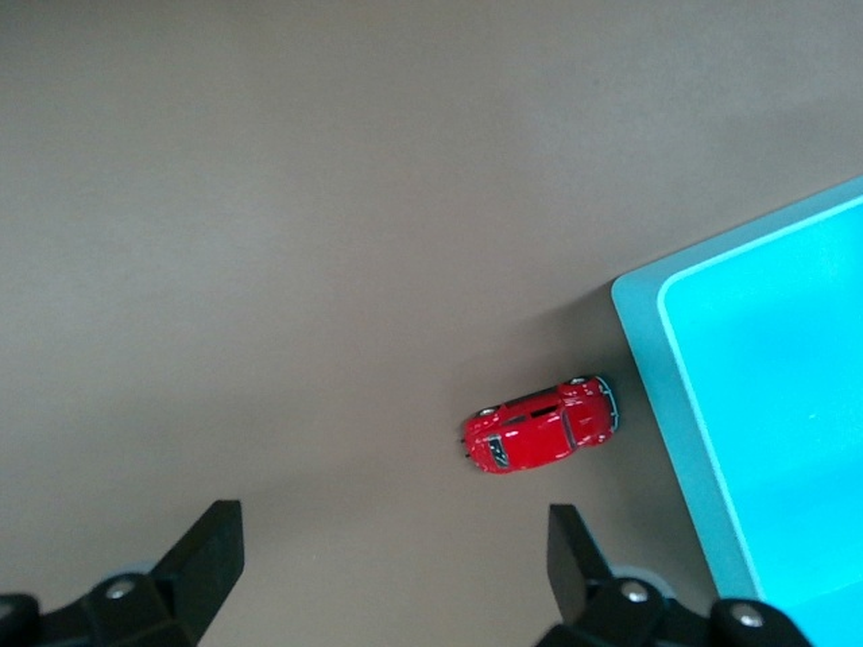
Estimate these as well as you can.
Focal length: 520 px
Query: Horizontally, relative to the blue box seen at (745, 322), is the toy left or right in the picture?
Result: Left
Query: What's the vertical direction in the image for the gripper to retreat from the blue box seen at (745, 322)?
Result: Down
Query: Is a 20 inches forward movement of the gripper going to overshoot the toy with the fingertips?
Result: Yes
